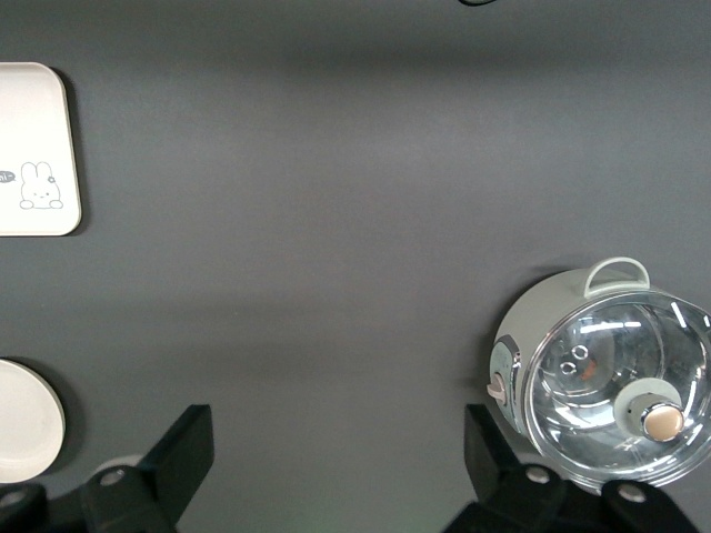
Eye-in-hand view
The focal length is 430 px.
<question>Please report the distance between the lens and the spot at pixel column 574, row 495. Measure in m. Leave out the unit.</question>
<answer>0.103</answer>
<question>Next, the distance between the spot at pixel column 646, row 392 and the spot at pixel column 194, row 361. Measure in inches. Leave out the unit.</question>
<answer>22.8</answer>
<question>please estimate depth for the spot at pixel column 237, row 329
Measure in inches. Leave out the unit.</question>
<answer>24.1</answer>
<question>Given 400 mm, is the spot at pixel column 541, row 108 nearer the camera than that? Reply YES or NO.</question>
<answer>NO</answer>
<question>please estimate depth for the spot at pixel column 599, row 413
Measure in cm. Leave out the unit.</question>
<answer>54.8</answer>
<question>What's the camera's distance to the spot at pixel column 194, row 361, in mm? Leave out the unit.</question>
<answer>622</answer>
